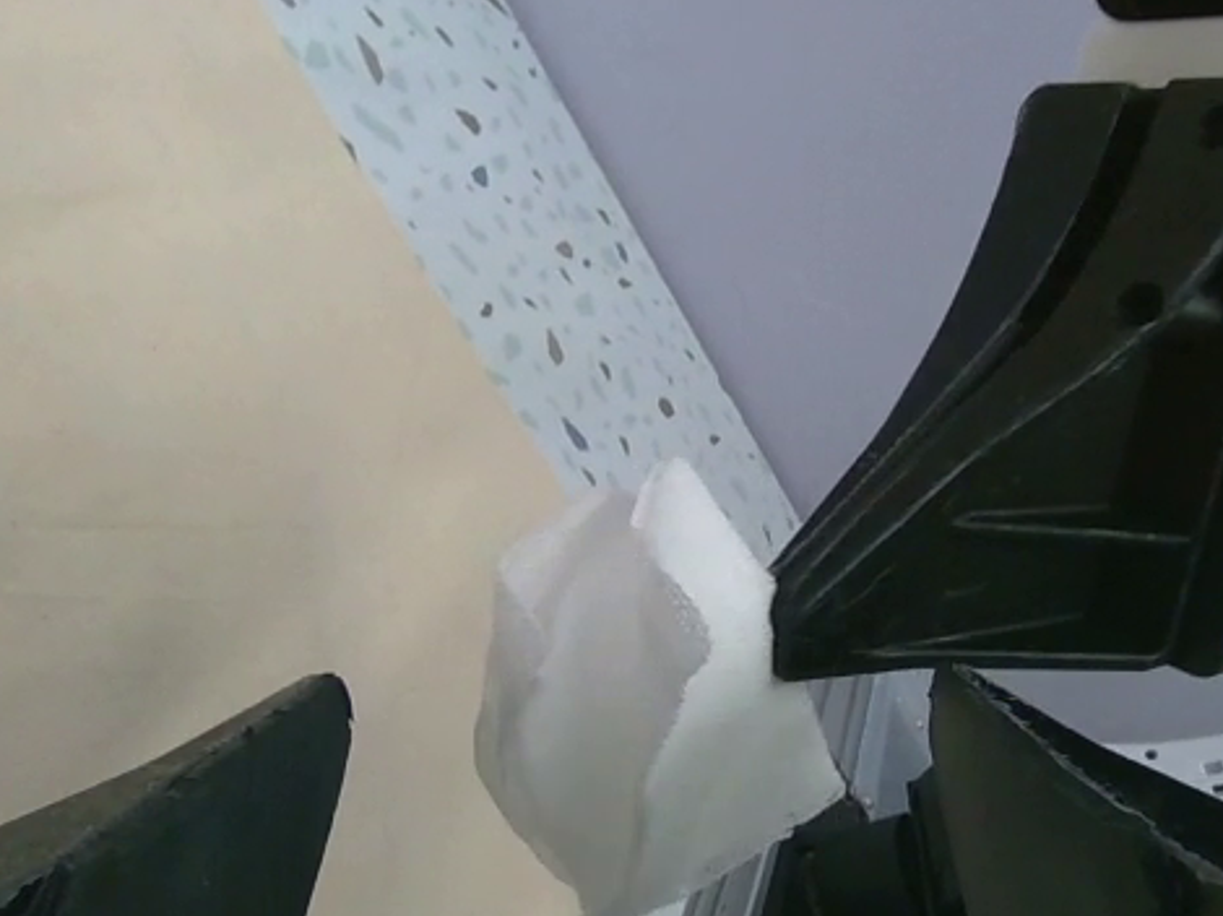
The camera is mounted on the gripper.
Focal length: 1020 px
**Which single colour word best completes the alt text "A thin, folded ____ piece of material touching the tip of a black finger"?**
White

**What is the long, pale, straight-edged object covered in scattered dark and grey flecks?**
A speckled, terrazzo-patterned strip

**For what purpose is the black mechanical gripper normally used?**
It is normally used for grasping and holding objects.

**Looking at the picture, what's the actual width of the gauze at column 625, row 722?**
approximately 1.8 inches

